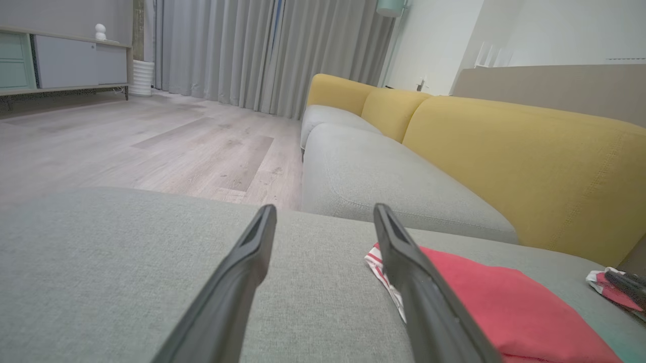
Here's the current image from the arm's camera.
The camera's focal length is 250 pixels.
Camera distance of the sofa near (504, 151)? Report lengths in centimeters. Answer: about 81.3 cm
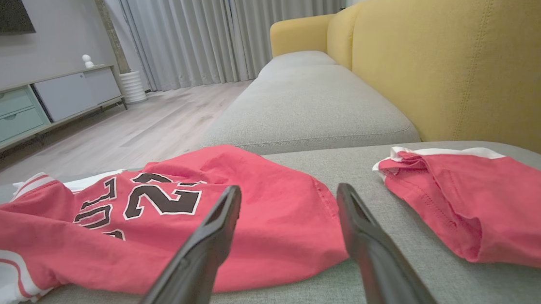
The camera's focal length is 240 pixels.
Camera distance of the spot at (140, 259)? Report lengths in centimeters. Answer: about 19.0 cm
